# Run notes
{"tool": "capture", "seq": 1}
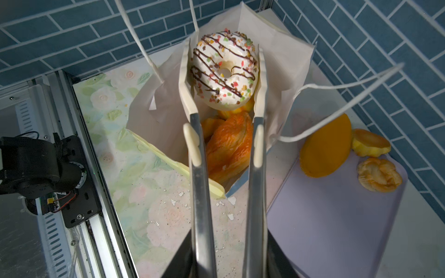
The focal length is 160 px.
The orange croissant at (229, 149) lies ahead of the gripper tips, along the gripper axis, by 146 millimetres.
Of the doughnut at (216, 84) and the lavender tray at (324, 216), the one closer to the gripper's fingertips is the doughnut.
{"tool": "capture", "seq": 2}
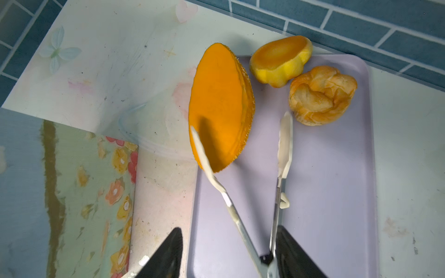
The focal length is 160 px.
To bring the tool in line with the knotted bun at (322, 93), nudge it right.
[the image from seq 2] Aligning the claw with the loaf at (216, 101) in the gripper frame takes 11 millimetres to the left and 39 millimetres up.
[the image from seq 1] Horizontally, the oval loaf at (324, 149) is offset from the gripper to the right.
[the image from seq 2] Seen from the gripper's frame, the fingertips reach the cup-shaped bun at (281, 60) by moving 81 millimetres to the right, 88 millimetres up and 187 millimetres forward.
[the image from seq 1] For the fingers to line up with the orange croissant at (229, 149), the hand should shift 7 millimetres to the right.
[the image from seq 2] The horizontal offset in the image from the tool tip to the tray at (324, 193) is 155 millimetres to the right.
